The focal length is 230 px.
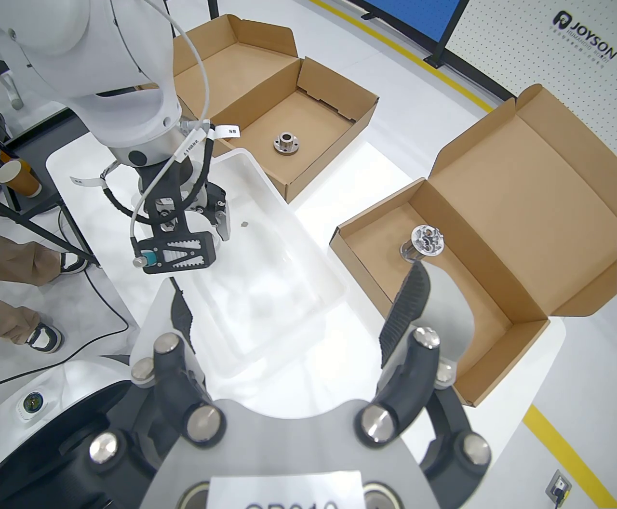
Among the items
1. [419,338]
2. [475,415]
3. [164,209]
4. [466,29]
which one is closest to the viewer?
[419,338]

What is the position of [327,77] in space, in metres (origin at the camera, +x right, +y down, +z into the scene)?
(0.051, -0.396, 0.515)

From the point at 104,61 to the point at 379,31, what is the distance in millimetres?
2039

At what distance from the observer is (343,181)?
1.604 ft

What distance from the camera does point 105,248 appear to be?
1.305 feet

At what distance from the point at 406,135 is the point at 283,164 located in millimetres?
1111

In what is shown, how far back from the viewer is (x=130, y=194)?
0.439 m

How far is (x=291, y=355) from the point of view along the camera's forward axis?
0.366m

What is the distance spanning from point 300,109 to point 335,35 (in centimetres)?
149.7

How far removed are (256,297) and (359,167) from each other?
0.349 metres

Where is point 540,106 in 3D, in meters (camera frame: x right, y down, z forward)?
(0.437, -0.266, 0.385)

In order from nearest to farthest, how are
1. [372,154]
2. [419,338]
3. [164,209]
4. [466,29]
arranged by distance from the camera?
[419,338] < [164,209] < [372,154] < [466,29]

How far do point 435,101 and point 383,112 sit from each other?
0.381 m

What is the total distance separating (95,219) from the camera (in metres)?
0.416

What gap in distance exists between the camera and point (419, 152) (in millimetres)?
1242

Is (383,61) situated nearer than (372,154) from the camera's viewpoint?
No

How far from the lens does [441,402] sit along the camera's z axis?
0.072m

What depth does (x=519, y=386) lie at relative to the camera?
367 millimetres

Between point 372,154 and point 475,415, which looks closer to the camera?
point 475,415

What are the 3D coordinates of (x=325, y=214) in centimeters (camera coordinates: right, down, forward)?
(4.1, -6.8, 45.8)

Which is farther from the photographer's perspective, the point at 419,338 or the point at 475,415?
the point at 475,415

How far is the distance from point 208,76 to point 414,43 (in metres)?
1.809

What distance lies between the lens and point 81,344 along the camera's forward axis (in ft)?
3.232
